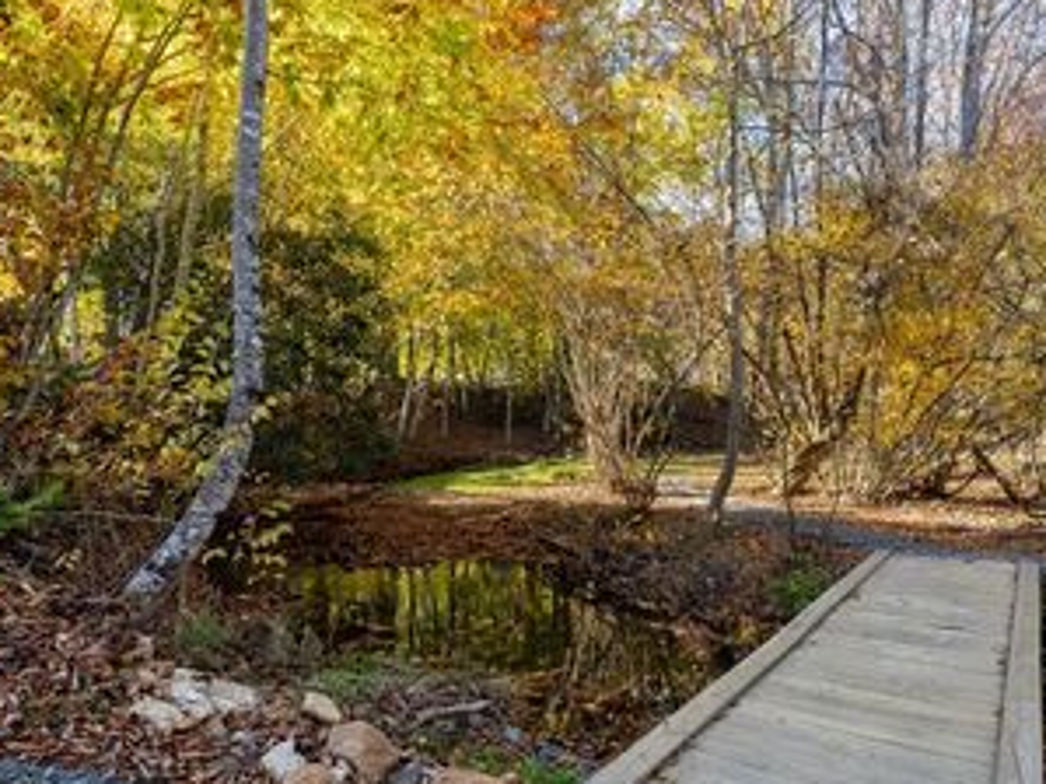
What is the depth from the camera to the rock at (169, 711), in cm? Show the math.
Opposite edges: (133, 702), (192, 726)
Physical size across the line of sight ≈ 25.8 cm
Size in the image = √((192 - 133)² + (726 - 702)²) = 64 px
Focal length ≈ 810 px
Depth = focal length × physical size / size in the image = 810 × 25.8 / 64 = 326.5 cm
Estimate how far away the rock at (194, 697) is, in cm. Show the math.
Opposite edges: (173, 670), (211, 715)
Physical size across the line of sight ≈ 25.0 cm
Size in the image = √((211 - 173)² + (715 - 670)²) = 59 px
Depth = focal length × physical size / size in the image = 810 × 25.0 / 59 = 343.2 cm
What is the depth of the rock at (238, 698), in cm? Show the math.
Opposite edges: (209, 695), (262, 699)
Physical size across the line of sight ≈ 23.3 cm
Size in the image = √((262 - 209)² + (699 - 695)²) = 53 px
Depth = focal length × physical size / size in the image = 810 × 23.3 / 53 = 356.1 cm
